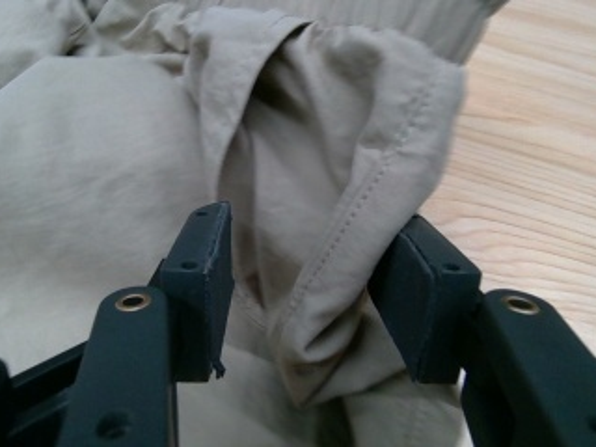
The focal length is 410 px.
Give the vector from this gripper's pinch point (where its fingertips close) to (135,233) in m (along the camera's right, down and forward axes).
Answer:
(-0.065, -0.002, 0.042)

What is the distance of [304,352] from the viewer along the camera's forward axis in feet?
0.309

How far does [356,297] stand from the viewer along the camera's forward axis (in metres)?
0.094

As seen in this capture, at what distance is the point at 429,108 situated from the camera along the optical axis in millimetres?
88

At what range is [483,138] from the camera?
7.70 inches

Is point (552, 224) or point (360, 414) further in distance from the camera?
point (552, 224)

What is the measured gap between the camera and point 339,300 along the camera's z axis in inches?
3.57

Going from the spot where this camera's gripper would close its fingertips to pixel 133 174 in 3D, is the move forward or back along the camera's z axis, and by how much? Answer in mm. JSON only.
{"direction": "forward", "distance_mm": 51}

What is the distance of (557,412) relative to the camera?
50 millimetres

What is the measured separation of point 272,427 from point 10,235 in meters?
0.124

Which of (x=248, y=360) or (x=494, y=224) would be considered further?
(x=494, y=224)

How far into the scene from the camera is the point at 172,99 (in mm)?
186

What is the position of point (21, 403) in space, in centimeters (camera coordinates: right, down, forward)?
(-4.2, 2.8, 5.9)

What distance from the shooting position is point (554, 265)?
0.529ft

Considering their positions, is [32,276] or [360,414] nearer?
[360,414]

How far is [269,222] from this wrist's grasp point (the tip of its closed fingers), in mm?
14

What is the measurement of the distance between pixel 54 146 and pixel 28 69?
0.059m

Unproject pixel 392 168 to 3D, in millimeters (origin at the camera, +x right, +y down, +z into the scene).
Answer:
(20, -12, 87)

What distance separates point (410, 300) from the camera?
81 mm

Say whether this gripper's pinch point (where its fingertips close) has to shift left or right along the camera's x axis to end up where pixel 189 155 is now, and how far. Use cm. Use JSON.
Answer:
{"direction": "left", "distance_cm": 4.7}

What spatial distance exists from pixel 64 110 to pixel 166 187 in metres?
0.066

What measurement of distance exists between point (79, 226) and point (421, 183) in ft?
0.427

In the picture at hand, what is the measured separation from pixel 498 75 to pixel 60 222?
22.4 centimetres

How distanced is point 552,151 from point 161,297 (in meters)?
0.192

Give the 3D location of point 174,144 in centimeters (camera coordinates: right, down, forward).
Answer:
(-5.4, -3.4, 17.2)
